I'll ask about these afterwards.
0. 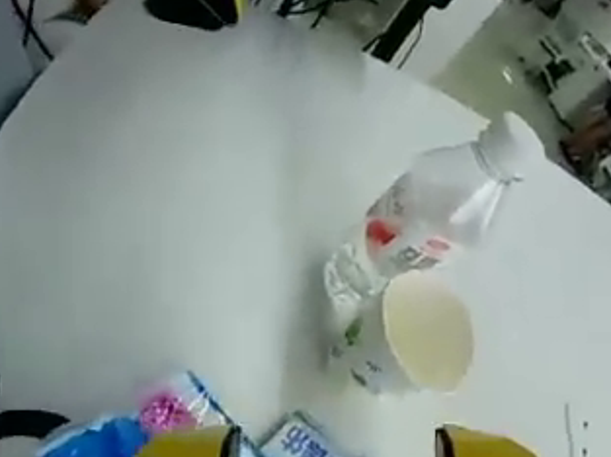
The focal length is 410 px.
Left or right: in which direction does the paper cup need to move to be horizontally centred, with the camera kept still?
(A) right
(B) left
B
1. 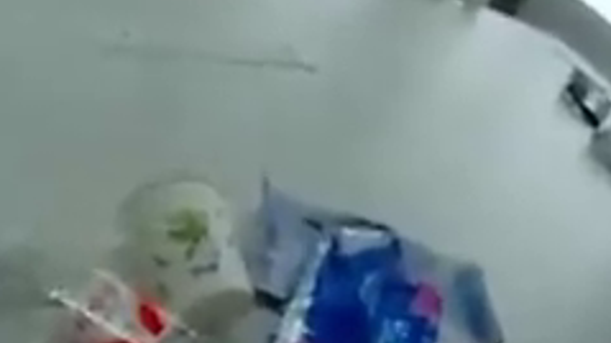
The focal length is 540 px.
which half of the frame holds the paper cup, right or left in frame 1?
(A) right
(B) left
B
